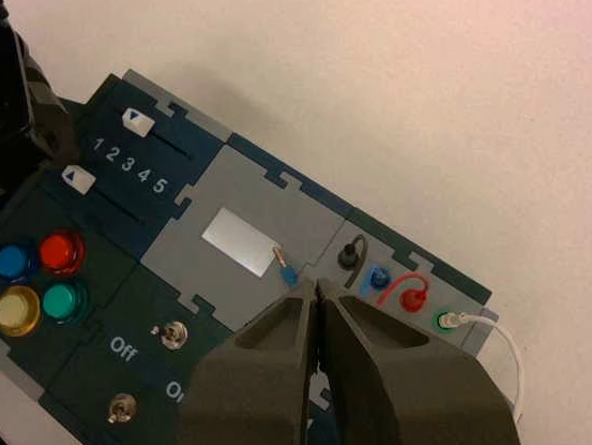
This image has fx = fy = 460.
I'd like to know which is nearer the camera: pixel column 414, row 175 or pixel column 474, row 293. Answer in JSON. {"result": "pixel column 474, row 293"}
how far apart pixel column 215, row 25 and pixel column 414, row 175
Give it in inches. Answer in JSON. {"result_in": 9.5}
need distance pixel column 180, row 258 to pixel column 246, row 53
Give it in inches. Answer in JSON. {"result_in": 9.0}
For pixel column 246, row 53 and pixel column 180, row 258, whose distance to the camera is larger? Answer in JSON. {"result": "pixel column 246, row 53"}
